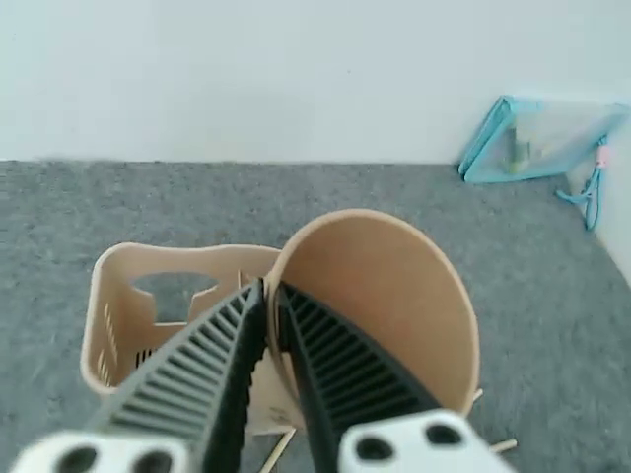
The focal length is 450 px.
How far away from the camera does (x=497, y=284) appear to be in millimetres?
486

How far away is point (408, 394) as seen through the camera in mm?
89

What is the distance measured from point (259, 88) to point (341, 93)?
84 millimetres

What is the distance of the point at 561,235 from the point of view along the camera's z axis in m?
0.57

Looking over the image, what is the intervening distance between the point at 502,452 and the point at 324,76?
0.38 metres

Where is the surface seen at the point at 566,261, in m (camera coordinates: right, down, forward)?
(0.315, 0.033, 0.546)

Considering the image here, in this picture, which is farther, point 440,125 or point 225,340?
point 440,125

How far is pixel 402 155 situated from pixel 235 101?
8.42 inches

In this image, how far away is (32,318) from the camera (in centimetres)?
32.3

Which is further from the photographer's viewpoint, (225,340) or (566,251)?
(566,251)

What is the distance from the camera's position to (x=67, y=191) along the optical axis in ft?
1.30

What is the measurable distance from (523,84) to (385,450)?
0.53m

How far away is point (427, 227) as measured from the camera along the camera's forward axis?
499mm

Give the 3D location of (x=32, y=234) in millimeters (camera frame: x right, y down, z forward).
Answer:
(-221, 0, 362)

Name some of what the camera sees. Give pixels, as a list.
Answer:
- blue pouch (537,138)

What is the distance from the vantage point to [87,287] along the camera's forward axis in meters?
0.35

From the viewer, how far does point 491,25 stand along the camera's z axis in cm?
44.3

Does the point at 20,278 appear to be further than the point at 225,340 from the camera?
Yes
